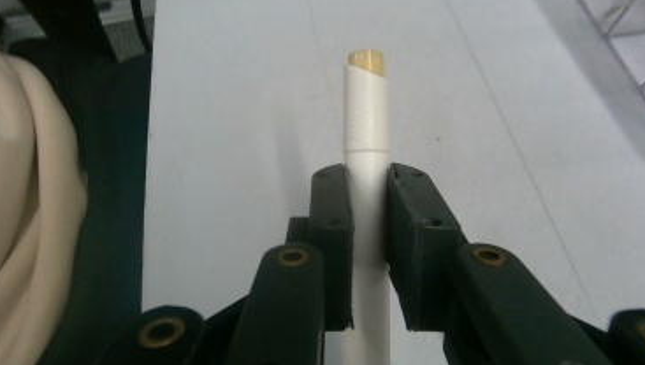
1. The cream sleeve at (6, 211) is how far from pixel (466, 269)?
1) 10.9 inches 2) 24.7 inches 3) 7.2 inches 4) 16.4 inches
1)
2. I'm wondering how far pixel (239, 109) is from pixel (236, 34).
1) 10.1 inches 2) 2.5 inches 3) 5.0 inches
2)
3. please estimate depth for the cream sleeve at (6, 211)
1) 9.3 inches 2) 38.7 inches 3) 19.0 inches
1)
